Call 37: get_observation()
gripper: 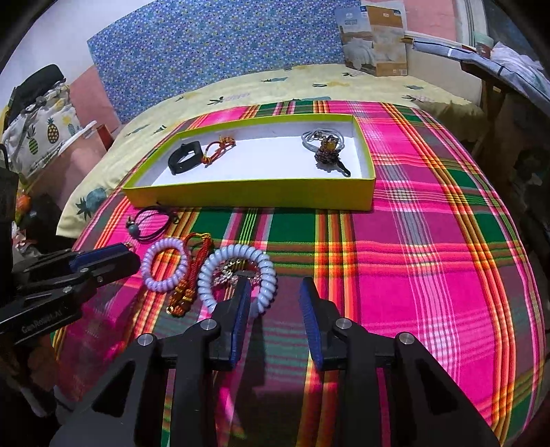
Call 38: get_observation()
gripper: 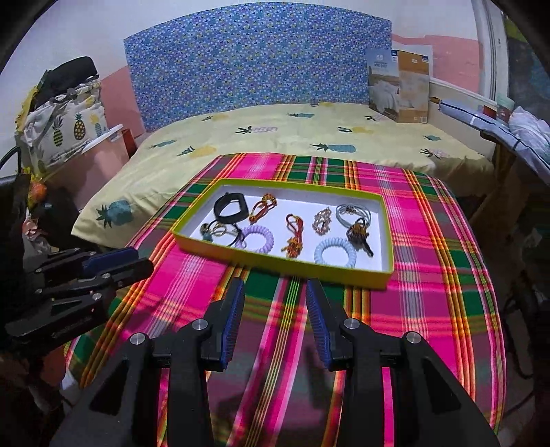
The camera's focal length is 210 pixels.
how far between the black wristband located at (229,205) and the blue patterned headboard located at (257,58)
1.305 metres
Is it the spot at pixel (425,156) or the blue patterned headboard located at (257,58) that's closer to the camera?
Going with the spot at pixel (425,156).
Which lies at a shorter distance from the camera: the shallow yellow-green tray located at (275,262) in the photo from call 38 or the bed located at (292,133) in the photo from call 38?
Looks like the shallow yellow-green tray.
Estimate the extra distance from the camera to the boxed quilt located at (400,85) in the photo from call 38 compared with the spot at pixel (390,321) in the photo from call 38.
I'd say 0.717 metres.
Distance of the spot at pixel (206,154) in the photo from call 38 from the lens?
Looks like 0.743 metres.
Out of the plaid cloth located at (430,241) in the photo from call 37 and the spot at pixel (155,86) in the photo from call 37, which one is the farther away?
The spot at pixel (155,86) in the photo from call 37, I'd say.
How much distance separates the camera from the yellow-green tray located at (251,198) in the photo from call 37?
Looks like 0.181 metres.
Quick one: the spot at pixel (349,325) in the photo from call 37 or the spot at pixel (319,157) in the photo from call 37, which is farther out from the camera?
The spot at pixel (319,157) in the photo from call 37 sits farther back.
